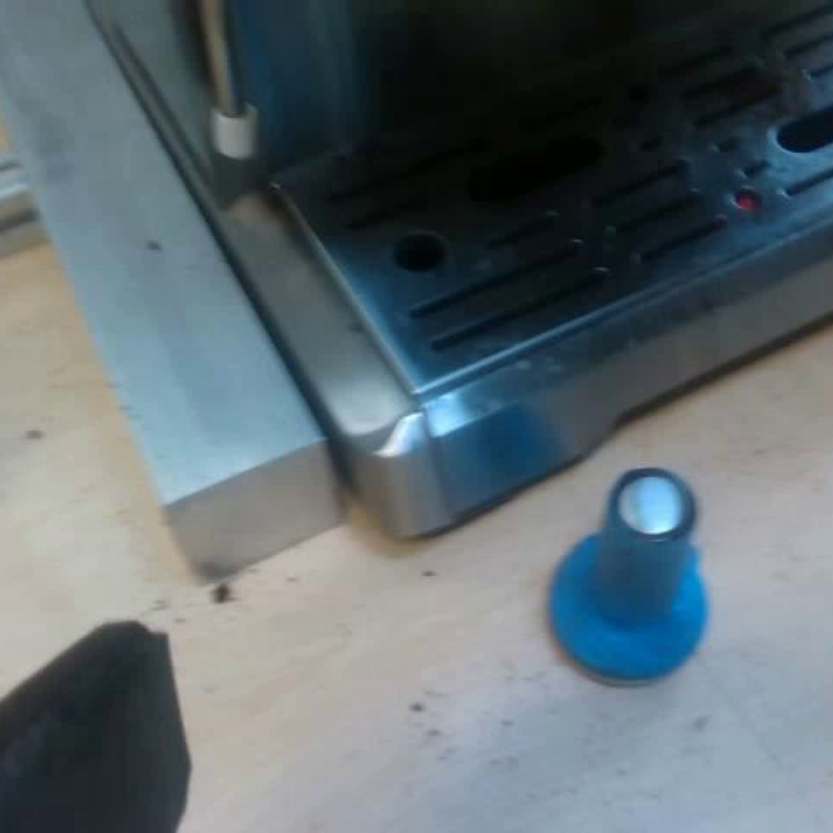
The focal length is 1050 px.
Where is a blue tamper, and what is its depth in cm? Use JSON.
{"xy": [629, 582], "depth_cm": 29.8}
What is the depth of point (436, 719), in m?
0.32
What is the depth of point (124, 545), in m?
0.35
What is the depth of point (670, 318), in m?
0.35
